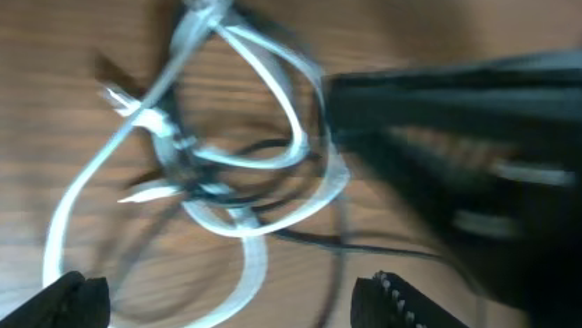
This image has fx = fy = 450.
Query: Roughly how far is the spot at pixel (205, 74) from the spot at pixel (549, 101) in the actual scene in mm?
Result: 161 millimeters
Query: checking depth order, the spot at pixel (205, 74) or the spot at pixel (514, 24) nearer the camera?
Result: The spot at pixel (205, 74)
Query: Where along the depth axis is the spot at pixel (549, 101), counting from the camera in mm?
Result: 119 millimeters
